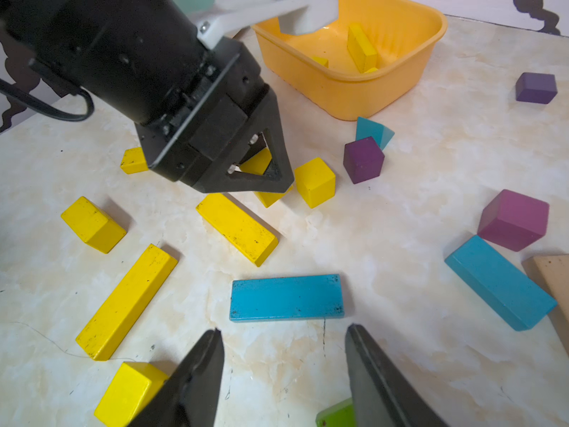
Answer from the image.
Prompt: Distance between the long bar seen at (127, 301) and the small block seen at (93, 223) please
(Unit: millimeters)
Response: 89 mm

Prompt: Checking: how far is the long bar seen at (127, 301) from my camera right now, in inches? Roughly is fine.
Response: 8 in

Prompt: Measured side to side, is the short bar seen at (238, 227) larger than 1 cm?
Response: yep

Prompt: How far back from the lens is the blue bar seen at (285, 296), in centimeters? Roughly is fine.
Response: 19 cm

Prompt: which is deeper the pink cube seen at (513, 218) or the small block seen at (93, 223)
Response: the small block

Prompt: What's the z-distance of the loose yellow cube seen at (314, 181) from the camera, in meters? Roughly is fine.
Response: 0.23 m

